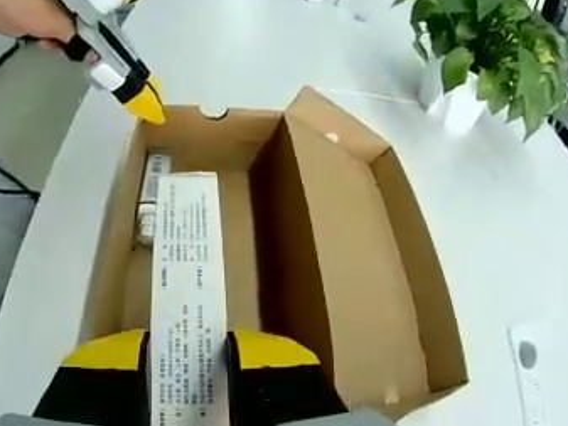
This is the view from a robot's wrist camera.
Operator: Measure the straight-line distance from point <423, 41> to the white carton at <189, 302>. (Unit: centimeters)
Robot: 71.4 centimeters
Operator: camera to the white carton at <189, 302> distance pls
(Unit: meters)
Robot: 0.124 meters
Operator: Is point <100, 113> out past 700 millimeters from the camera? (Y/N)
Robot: N
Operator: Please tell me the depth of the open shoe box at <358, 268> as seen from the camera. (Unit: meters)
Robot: 0.302 meters
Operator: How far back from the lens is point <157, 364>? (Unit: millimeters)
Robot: 107 millimeters
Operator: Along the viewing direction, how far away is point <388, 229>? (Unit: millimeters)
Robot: 401 millimeters
